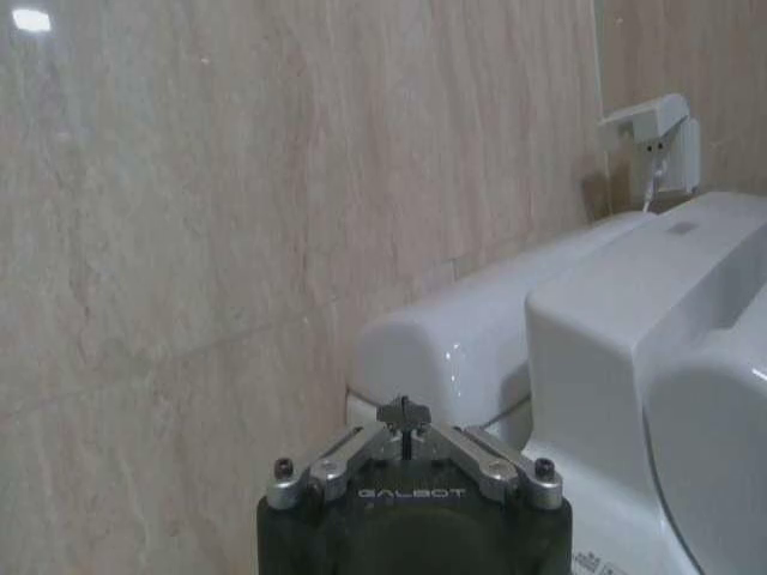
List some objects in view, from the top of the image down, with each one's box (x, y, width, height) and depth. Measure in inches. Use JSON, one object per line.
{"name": "white electrical outlet", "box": [599, 95, 102, 107], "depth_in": 23.5}
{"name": "white toilet", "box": [348, 193, 419, 382], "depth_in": 7.6}

